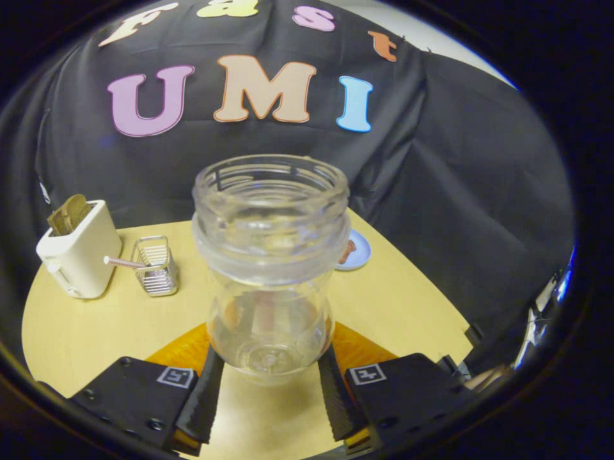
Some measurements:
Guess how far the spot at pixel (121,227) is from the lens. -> 55.9 centimeters.
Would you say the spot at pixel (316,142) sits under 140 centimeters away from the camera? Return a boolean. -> True
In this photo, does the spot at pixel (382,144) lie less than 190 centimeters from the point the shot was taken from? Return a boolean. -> True
